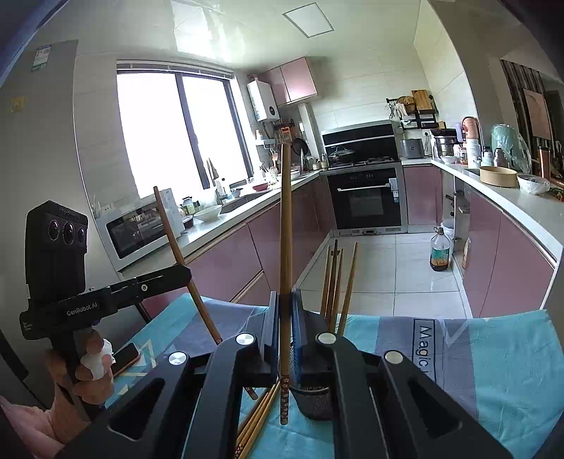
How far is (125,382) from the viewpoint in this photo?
0.961 ft

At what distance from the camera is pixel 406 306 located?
1.209m

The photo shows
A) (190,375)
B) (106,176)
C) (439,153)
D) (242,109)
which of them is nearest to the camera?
(190,375)

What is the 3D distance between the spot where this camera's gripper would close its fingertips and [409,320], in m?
0.288

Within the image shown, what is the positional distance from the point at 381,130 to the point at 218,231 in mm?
2194

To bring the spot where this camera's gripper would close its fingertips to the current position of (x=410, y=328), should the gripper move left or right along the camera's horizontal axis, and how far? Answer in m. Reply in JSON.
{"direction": "right", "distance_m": 0.206}

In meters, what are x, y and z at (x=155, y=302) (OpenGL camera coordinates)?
(-0.463, -0.213, -0.668)

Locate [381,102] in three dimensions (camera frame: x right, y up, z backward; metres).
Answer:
(1.170, 1.684, -1.991)

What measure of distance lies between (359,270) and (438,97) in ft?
6.825

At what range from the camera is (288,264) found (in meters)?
0.127

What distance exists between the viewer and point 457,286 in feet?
3.805

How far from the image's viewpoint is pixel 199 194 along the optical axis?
1.517 meters

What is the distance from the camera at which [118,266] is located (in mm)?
711

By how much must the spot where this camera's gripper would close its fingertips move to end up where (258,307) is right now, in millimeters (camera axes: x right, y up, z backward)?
(-55, -100, -321)

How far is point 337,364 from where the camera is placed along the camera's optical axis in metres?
0.064

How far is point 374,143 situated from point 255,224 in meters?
1.824

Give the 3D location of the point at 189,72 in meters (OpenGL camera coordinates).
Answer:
(-0.875, 1.597, -1.408)

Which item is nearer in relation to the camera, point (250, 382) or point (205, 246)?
point (250, 382)

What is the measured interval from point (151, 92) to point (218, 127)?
33.26 inches

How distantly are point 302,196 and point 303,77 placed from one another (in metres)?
1.546

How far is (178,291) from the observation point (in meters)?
0.764

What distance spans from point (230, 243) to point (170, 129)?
1183mm

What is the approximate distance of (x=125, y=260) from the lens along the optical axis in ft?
2.424

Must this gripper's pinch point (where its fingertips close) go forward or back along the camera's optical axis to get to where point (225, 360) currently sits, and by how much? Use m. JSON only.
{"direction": "back", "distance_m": 0.063}

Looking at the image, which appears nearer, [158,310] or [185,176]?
[158,310]

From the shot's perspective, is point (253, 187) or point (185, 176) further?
point (253, 187)

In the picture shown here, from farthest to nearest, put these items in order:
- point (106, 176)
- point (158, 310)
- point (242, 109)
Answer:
point (242, 109) → point (106, 176) → point (158, 310)
